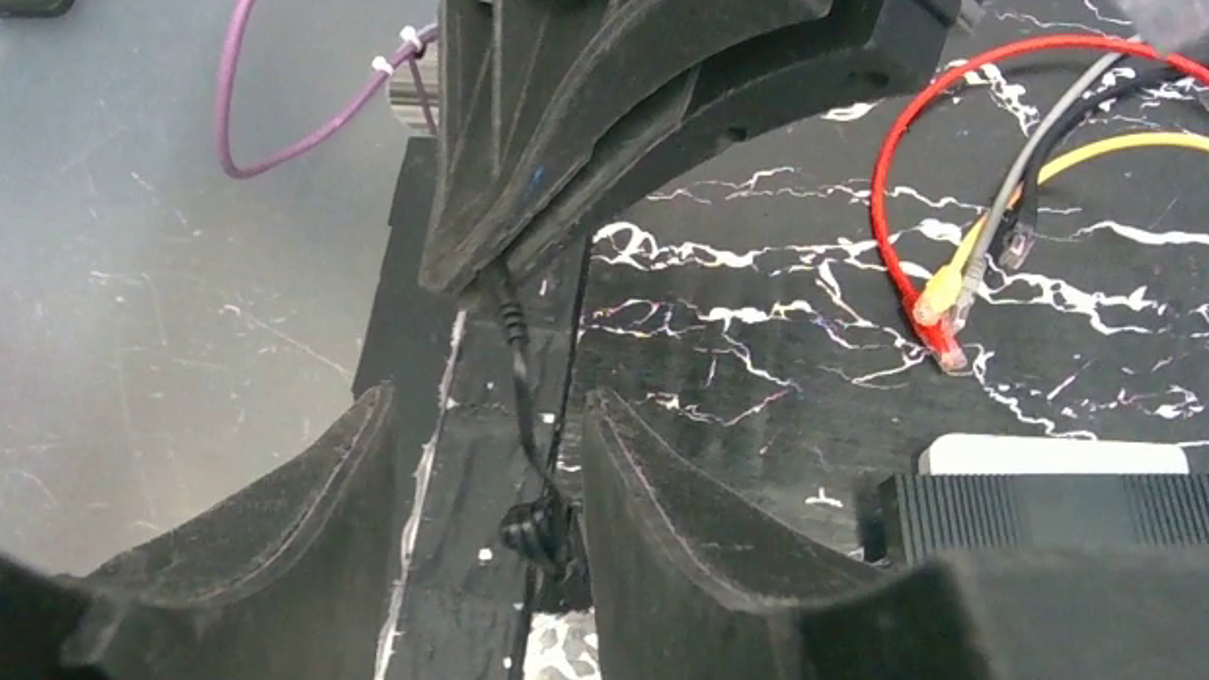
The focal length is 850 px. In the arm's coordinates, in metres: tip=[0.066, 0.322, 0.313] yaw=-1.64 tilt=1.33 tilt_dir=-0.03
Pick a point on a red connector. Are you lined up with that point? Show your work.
Red connector: at (948, 341)
Where the gripper would land if it went straight down: (591, 590)
Error right in the picture ≈ 0.184 m
Error up in the picture ≈ 0.107 m
Picture right, in the arm's axes = (cos(yaw), sin(yaw)) = (cos(-1.64), sin(-1.64)) = (-0.069, -0.998)
Picture up, in the arm's axes = (-sin(yaw), cos(yaw)) = (0.998, -0.069)
Move = error right × picture right + error up × picture up = 0.184 × (-0.069, -0.998) + 0.107 × (0.998, -0.069) = (0.094, -0.191) m
Target = tip + move = (0.066, 0.322) + (0.094, -0.191) = (0.160, 0.131) m
Length of the move = √(0.094² + (-0.191)²) = 0.213 m
Lined up (within 0.02 m)? 0.213 ≥ 0.02, so no
